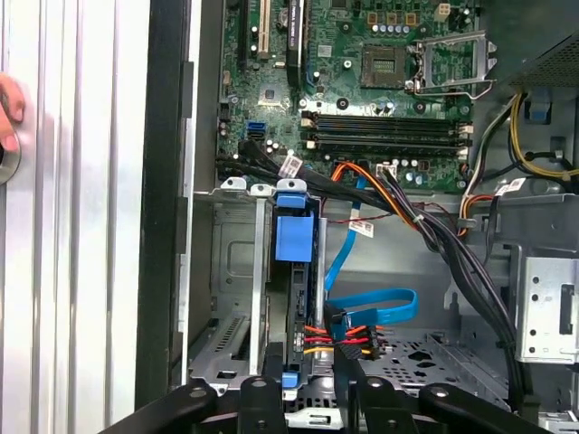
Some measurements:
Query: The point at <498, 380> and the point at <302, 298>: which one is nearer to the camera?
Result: Between the point at <302, 298> and the point at <498, 380>, the nearer to the camera turns out to be the point at <302, 298>.
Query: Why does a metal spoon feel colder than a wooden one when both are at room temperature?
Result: Metal conducts heat away from the hand faster than wood does, so it feels colder.
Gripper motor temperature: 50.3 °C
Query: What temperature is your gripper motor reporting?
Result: My gripper motor is reporting 50.3 °C.
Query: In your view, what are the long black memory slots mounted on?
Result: The long black memory slots are mounted on the green circuit board.
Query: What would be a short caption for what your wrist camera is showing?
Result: Inside an open computer case
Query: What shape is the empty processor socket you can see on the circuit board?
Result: The processor socket is roughly square.
